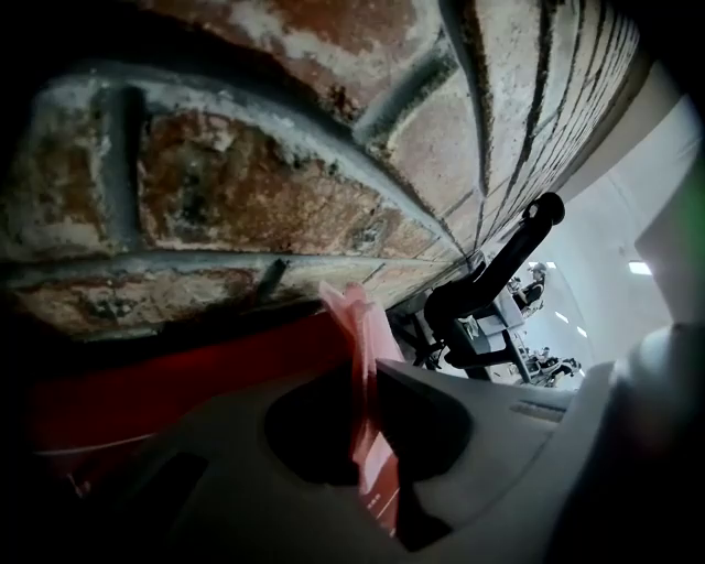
> what is distance of pixel (491, 228) to the camera
17.3 inches, roughly.
> what is distance of pixel (452, 173) to the camera
3.4 inches, roughly.
> what is distance of pixel (431, 381) to the camera
2.4 inches, roughly.
> what is distance of pixel (253, 202) to the camera
1.8 inches, roughly.
> what is distance of pixel (404, 323) to the camera
48.4 inches, roughly.
> what is distance of pixel (429, 161) to the camera
2.7 inches, roughly.
> Need depth of pixel (307, 275) from the camera.
The depth is 4.4 inches.
